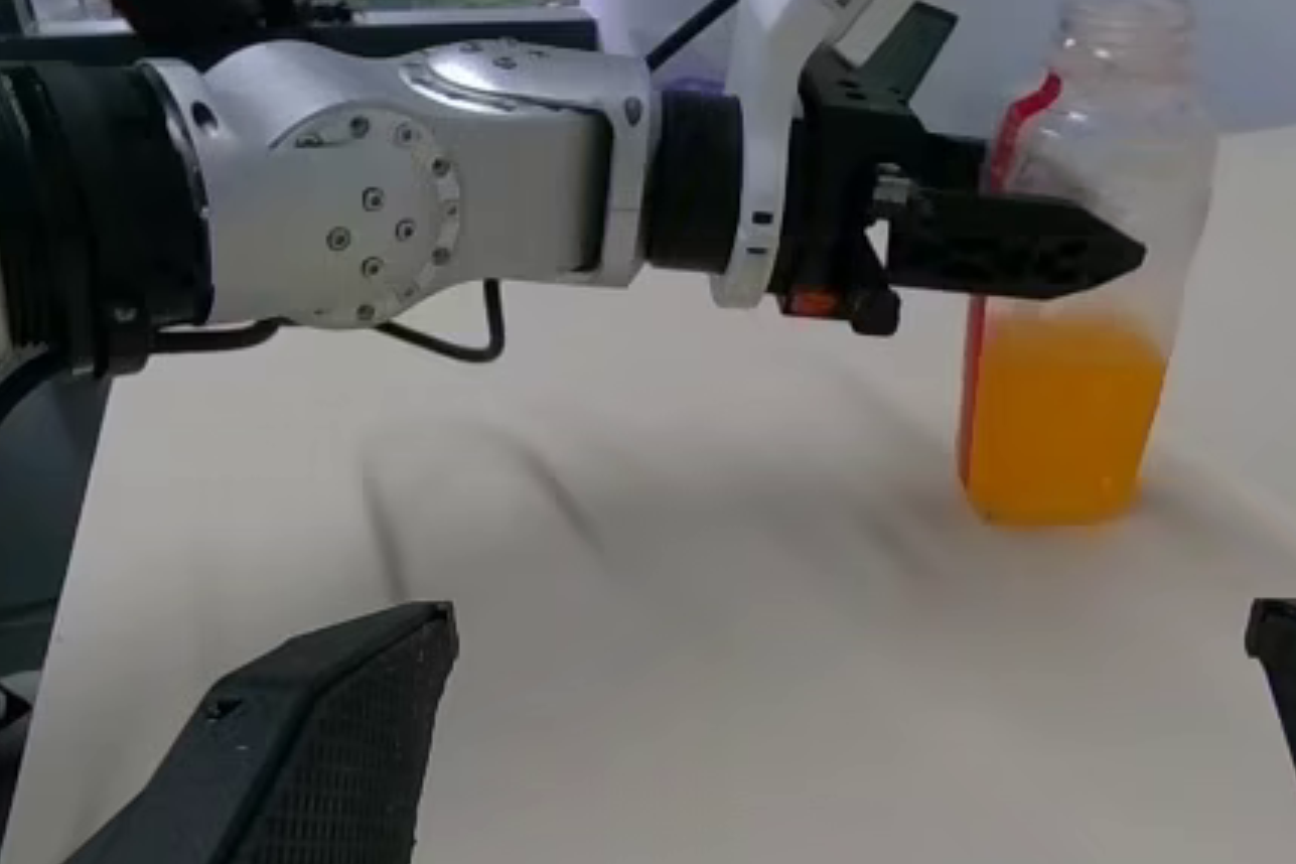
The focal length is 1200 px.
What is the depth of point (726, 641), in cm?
33.5
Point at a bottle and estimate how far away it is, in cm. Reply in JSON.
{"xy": [1116, 134], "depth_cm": 32.2}
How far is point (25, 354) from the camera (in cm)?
27.1
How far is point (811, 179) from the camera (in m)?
0.329
